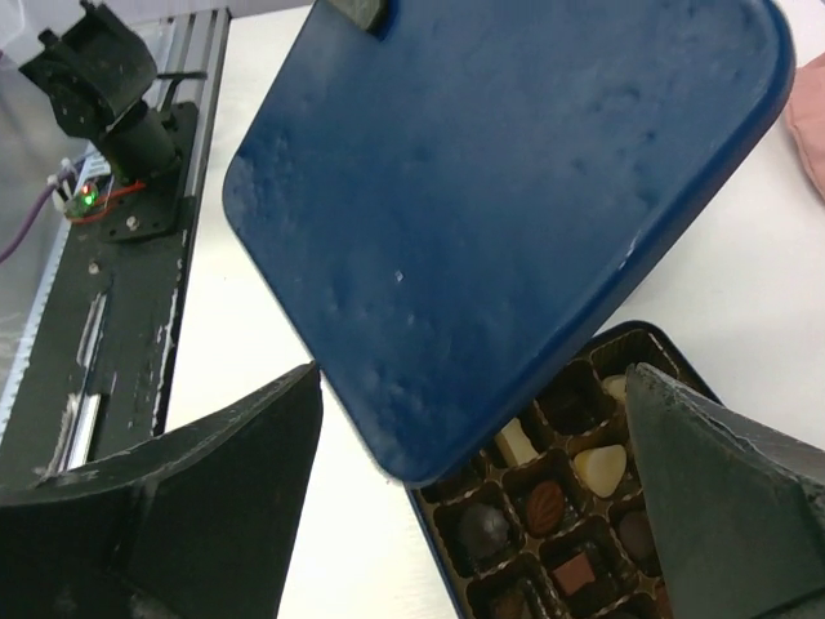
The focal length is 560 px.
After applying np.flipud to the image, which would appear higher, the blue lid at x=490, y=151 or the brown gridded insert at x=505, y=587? The brown gridded insert.
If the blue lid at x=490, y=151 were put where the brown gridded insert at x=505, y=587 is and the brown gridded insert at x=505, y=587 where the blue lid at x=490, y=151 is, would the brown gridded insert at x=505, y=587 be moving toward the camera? Yes.
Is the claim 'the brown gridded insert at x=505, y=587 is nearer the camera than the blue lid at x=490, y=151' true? No.
